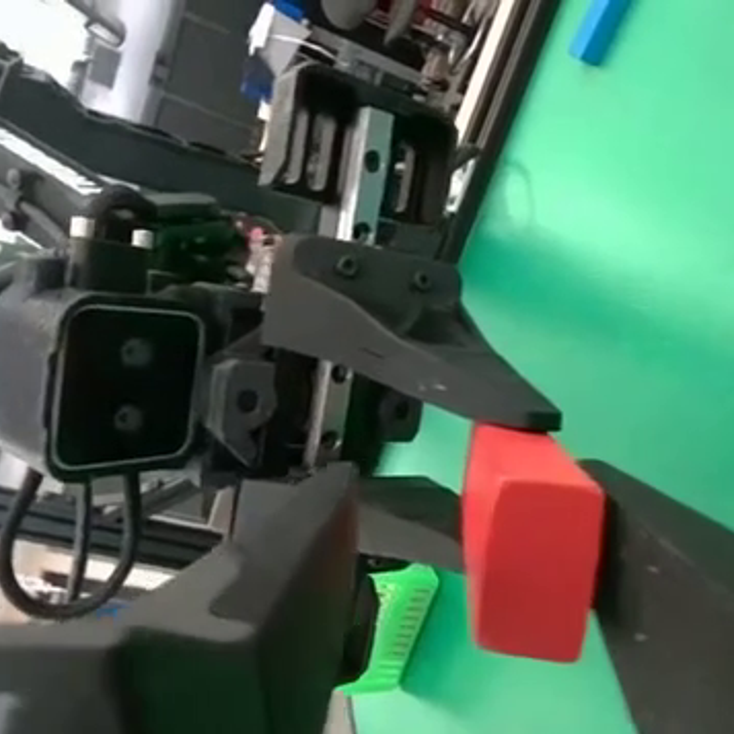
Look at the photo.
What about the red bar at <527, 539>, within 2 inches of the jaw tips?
Yes.

